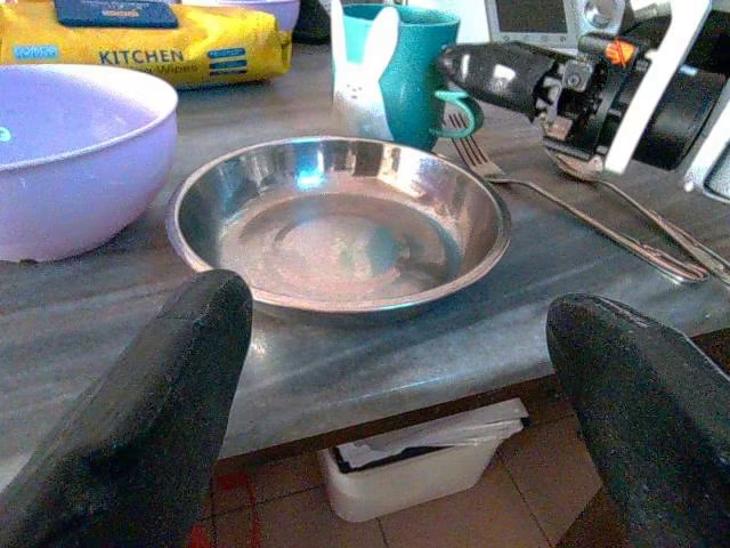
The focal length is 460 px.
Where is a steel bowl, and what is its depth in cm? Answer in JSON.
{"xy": [343, 218], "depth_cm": 25.1}
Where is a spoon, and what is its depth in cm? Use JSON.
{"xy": [678, 233], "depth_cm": 25.9}
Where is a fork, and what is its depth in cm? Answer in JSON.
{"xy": [586, 218], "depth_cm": 26.5}
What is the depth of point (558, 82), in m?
0.221
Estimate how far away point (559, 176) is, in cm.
31.7
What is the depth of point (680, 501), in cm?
6.1
